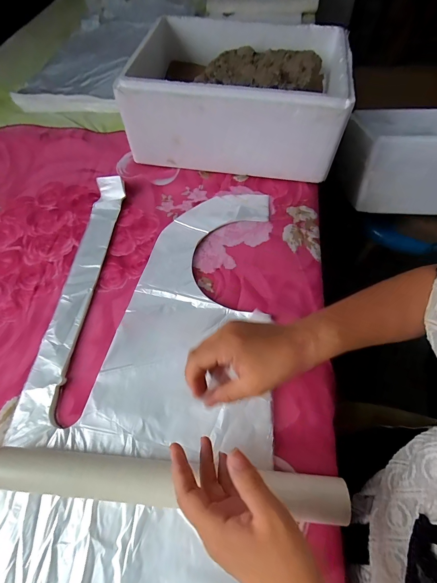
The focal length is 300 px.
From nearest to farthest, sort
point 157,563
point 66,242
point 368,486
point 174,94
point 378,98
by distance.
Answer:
point 157,563 → point 368,486 → point 174,94 → point 66,242 → point 378,98

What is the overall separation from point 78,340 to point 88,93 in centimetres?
56.5

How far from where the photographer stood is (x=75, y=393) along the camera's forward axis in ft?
1.238

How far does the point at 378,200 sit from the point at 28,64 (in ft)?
3.194

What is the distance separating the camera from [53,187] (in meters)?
0.567

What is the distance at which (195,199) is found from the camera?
21.58 inches

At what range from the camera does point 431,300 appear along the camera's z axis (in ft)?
0.994

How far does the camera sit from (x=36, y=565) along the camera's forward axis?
292 mm

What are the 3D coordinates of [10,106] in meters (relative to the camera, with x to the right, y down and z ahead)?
(-0.477, -0.423, 0.681)

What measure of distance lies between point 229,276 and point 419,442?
306mm

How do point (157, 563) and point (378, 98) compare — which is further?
point (378, 98)

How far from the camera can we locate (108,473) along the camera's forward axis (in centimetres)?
30.6

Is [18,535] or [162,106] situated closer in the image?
[18,535]

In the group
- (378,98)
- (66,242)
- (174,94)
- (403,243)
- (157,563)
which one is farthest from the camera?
(378,98)

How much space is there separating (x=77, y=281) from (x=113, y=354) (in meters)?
0.139

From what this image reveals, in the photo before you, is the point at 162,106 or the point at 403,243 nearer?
the point at 162,106

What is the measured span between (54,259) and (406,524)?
55.7 centimetres

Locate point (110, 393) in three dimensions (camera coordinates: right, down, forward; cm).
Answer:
(-13.6, 12.9, 37.3)

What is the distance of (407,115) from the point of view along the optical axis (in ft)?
2.347

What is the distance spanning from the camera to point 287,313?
0.417 metres

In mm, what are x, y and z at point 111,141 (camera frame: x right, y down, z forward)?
(-220, -307, 610)

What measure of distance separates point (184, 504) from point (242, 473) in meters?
0.059

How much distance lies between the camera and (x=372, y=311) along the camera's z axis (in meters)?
0.308
